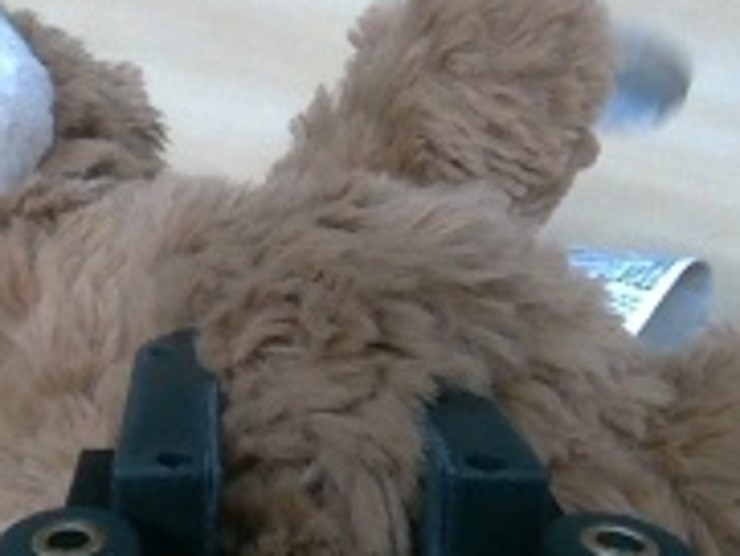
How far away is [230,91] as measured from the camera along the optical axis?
32.1 centimetres

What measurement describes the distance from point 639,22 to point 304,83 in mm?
119

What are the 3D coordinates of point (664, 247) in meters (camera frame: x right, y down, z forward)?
(0.083, -0.008, 0.279)

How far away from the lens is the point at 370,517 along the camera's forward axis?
89 mm

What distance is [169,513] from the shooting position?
7.6 cm

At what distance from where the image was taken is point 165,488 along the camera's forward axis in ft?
0.250

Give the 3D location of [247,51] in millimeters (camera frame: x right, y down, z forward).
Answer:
(-46, -83, 334)

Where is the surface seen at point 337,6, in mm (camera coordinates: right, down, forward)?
(-14, -102, 349)

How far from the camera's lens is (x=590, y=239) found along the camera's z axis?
0.921 feet

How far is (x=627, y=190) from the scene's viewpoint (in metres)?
0.292

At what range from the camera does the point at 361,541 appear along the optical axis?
0.087 meters

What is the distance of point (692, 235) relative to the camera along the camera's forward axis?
0.282 meters

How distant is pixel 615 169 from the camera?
29.8cm
